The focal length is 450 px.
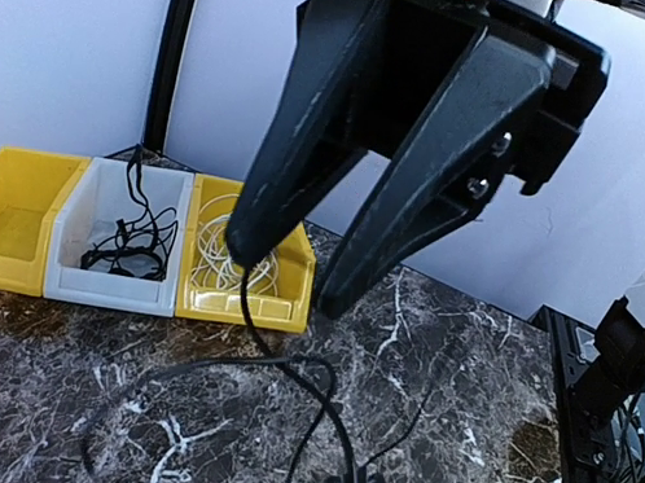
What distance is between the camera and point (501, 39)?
0.333 ft

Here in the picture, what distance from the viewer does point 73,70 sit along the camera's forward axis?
0.521m

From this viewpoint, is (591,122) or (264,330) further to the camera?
(591,122)

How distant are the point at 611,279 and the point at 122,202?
2.288ft

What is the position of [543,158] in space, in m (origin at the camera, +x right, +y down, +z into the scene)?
(0.076, -0.029, 0.138)

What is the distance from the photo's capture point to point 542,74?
9.7 centimetres

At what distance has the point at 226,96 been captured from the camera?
27.43 inches

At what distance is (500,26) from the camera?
0.104 meters

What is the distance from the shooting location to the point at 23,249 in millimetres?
401

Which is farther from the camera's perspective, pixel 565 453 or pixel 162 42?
pixel 162 42

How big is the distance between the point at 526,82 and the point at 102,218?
0.488m

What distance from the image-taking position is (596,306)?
616 mm

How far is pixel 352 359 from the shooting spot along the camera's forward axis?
428 mm

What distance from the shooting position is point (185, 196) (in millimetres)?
440

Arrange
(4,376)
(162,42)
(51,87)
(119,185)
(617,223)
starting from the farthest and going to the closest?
1. (162,42)
2. (617,223)
3. (51,87)
4. (119,185)
5. (4,376)

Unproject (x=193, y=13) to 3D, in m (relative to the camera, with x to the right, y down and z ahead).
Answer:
(-0.219, -0.382, 0.660)

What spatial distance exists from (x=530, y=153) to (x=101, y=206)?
0.464m

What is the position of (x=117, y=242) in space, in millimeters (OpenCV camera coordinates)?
(-224, 0, 450)

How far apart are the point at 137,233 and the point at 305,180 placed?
393 millimetres

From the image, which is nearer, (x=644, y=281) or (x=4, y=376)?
(x=4, y=376)

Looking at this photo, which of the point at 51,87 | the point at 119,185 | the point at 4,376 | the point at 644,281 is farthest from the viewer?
the point at 51,87

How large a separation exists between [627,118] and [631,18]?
0.141 metres

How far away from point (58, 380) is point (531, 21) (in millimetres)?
374
